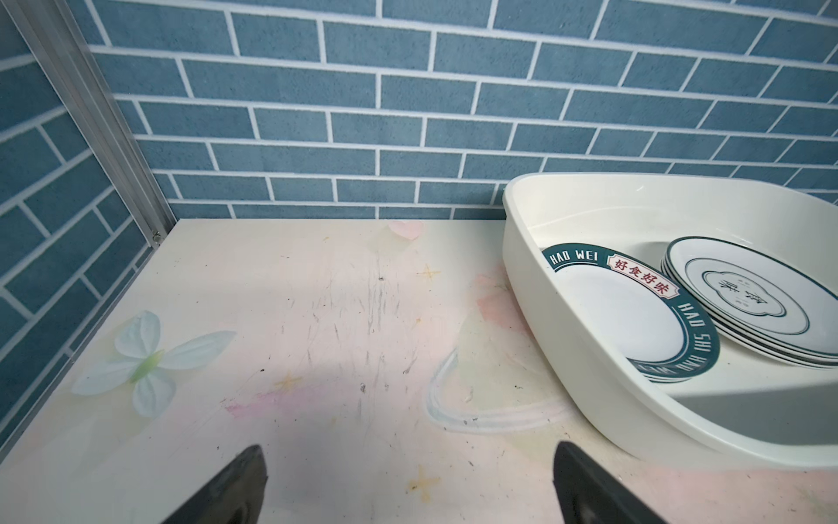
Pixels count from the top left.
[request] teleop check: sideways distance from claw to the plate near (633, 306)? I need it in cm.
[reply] That's 24.4 centimetres right.
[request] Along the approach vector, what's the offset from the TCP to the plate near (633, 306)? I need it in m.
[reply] 0.213 metres from the fingertips.
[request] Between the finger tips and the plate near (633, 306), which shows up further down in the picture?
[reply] The finger tips are further down in the picture.
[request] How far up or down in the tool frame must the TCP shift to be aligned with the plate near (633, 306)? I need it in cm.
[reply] It's 8.1 centimetres down.
